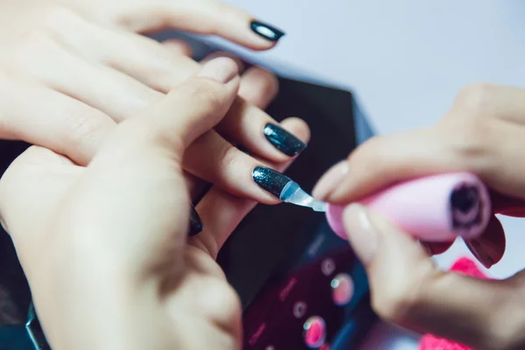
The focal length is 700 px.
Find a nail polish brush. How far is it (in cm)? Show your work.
Location: (416, 206)
Endpoints: (280, 199), (490, 209)
Apparent span = √((490 - 280)² + (209 - 199)²) = 210 px
True span ≈ 6.0 cm
Depth = focal length × true span / apparent span = 700 × 6.0 / 210 = 20.0 cm
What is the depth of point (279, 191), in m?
0.280
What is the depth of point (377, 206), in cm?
21.3
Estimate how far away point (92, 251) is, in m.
0.211
